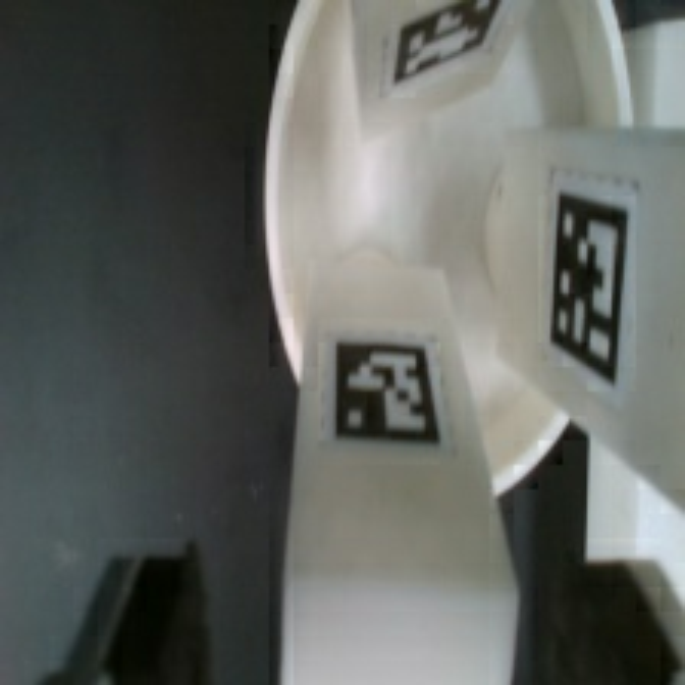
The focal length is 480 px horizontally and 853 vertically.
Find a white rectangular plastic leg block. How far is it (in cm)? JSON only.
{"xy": [389, 460], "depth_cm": 9.0}
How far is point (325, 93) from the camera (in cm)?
15.2
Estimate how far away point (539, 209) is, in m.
0.12
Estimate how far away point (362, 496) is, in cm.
8.5
